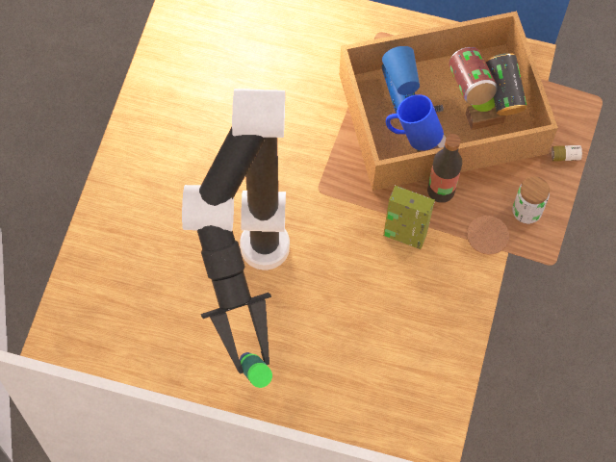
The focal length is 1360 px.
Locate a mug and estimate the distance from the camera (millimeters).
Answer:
(418, 122), 2852 millimeters

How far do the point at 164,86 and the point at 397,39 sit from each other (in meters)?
0.53

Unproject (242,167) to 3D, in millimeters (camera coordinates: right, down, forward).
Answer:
(-113, -108, 2331)

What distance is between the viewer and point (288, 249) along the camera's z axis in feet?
9.36

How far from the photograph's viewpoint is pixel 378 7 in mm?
3137

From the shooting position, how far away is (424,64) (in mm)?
3071

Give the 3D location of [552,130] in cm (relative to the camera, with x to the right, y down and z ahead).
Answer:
(52.0, -21.4, 288.2)

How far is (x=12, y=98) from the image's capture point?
3962 millimetres

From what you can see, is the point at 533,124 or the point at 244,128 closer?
the point at 244,128

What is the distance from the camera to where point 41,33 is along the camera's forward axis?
4.05m

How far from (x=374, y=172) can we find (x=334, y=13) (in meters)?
0.47

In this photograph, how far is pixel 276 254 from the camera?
2842 mm

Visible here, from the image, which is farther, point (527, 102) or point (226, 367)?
point (527, 102)

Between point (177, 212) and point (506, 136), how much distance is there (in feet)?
2.36

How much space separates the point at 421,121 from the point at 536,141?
0.860 feet

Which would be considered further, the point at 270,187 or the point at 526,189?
the point at 526,189

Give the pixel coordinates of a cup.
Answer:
(402, 69)

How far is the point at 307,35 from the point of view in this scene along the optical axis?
310.3 centimetres

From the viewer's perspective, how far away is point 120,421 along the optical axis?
9.047ft
